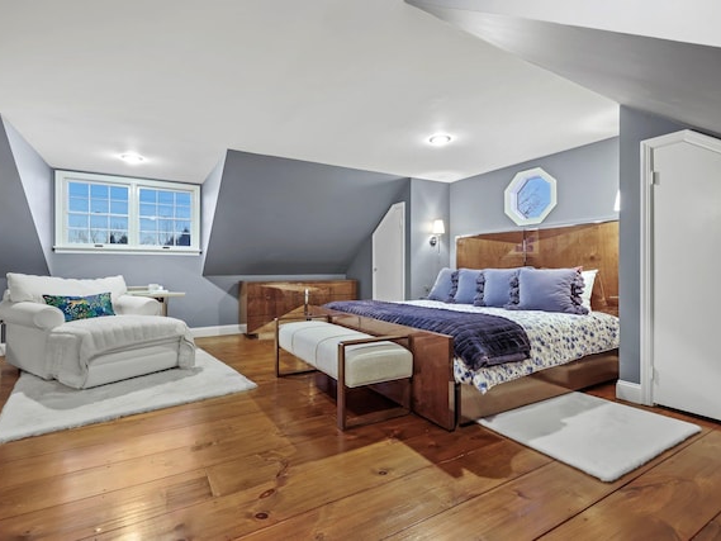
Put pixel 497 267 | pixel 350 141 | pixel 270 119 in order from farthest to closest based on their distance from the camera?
pixel 497 267 → pixel 350 141 → pixel 270 119

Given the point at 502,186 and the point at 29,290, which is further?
the point at 502,186

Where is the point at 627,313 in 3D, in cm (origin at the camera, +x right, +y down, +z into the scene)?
(196, 32, 284)

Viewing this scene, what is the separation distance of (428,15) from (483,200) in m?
3.30

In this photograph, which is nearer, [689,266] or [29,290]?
[689,266]

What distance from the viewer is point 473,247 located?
16.2ft

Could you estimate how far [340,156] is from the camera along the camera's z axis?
13.8 ft

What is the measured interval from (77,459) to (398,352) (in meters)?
1.83

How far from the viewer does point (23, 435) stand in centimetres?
209

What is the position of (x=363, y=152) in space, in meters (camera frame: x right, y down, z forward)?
(0.02, -1.27, 4.06)

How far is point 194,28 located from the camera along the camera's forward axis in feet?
6.37

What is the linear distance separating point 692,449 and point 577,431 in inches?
20.9

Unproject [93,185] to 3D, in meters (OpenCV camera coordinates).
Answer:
(-3.42, -1.09, 4.71)

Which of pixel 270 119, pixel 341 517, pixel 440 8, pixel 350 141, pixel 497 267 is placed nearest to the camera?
pixel 341 517

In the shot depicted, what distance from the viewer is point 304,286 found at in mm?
5591

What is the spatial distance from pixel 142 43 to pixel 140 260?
354cm

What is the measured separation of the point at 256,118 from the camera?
311cm

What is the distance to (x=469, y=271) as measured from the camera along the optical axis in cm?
410

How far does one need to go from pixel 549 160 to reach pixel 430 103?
78.1 inches

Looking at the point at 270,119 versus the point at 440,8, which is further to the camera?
the point at 270,119

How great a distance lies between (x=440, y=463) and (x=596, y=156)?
3.37 metres

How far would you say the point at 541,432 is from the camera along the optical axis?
2.23m

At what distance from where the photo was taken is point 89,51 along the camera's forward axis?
82.7 inches
